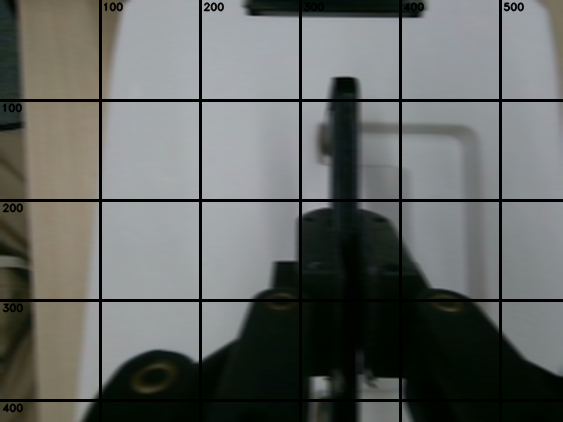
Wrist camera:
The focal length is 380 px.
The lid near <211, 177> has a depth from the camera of 5.0 inches.
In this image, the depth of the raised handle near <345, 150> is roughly 3.3 inches.
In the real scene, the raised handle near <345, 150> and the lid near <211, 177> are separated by 2.2 inches, point to point.
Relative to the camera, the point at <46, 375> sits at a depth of 12.4 inches.
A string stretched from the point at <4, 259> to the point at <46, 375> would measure 6.3 inches.
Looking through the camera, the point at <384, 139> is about 5.0 inches away.
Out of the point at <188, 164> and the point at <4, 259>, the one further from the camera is the point at <4, 259>.
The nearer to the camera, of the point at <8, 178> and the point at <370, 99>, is the point at <370, 99>.
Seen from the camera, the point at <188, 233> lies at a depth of 4.8 inches.
